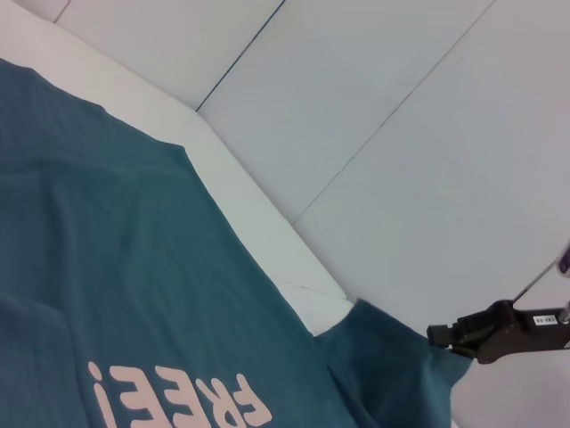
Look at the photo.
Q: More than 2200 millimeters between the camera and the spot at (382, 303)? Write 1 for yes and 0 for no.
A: 0
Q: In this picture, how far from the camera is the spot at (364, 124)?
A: 1005 millimeters
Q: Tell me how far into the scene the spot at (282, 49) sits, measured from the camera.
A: 1139 millimeters
